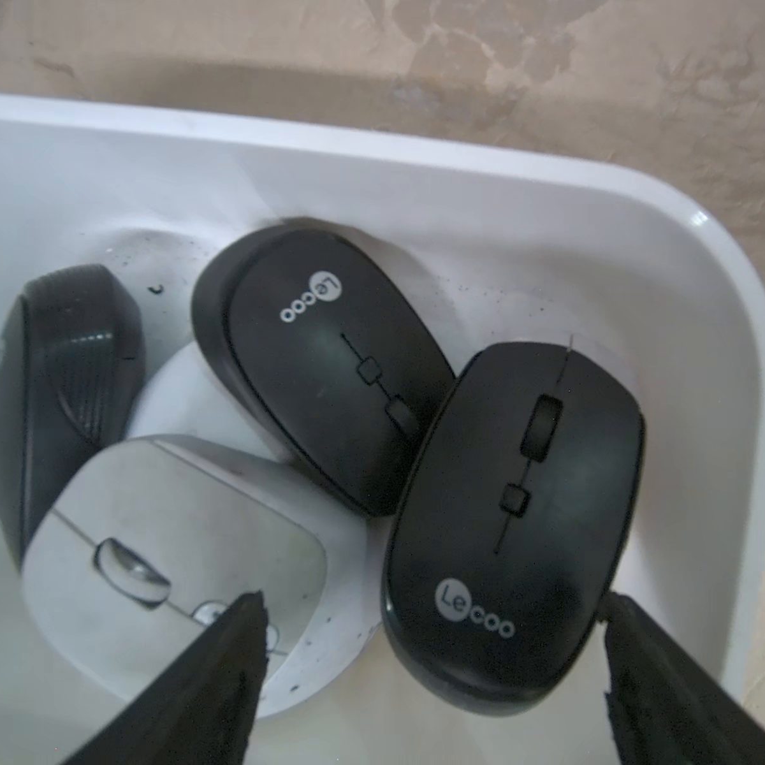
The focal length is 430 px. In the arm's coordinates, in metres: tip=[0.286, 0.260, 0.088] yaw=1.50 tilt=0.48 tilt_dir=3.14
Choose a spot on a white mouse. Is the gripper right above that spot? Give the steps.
White mouse: pixel (162, 543)
Going straight down, the gripper lands at: (439, 599)
Offset right in the image: about -0.075 m
Offset up in the image: about 0.010 m
Image right, in the arm's axes = (cos(yaw), sin(yaw)) = (cos(1.50), sin(1.50)) = (0.071, 0.997)
Image up, in the arm's axes = (-sin(yaw), cos(yaw)) = (-0.997, 0.071)
Move = offset right * image right + offset up * image up = -0.075 * (0.071, 0.997) + 0.010 * (-0.997, 0.071) = (-0.015, -0.074) m
New position = tip + move = (0.286, 0.260) + (-0.015, -0.074) = (0.271, 0.186) m
Length of the move = sqrt((-0.015)^2 + (-0.074)^2) = 0.076 m
Lined up (within 0.02 m)? 0.076 >= 0.02, so no
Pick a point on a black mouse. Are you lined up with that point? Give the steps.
Black mouse: pixel (517, 524)
Going straight down, the gripper lands at: (439, 599)
Offset right in the image: about 0.019 m
Offset up in the image: about 0.016 m
Image right, in the arm's axes = (cos(yaw), sin(yaw)) = (cos(1.50), sin(1.50)) = (0.071, 0.997)
Image up, in the arm's axes = (-sin(yaw), cos(yaw)) = (-0.997, 0.071)
Move = offset right * image right + offset up * image up = 0.019 * (0.071, 0.997) + 0.016 * (-0.997, 0.071) = (-0.015, 0.020) m
New position = tip + move = (0.286, 0.260) + (-0.015, 0.020) = (0.271, 0.280) m
Length of the move = sqrt((-0.015)^2 + 0.020^2) = 0.025 m
Lined up (within 0.02 m)? 0.025 >= 0.02, so no
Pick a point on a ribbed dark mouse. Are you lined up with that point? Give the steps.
Ribbed dark mouse: pixel (62, 371)
Going straight down, the gripper lands at: (439, 599)
Offset right in the image: about -0.115 m
Offset up in the image: about 0.053 m
Image right, in the arm's axes = (cos(yaw), sin(yaw)) = (cos(1.50), sin(1.50)) = (0.071, 0.997)
Image up, in the arm's axes = (-sin(yaw), cos(yaw)) = (-0.997, 0.071)
Move = offset right * image right + offset up * image up = -0.115 * (0.071, 0.997) + 0.053 * (-0.997, 0.071) = (-0.061, -0.111) m
New position = tip + move = (0.286, 0.260) + (-0.061, -0.111) = (0.225, 0.149) m
Length of the move = sqrt((-0.061)^2 + (-0.111)^2) = 0.127 m
Lined up (within 0.02 m)? 0.127 >= 0.02, so no
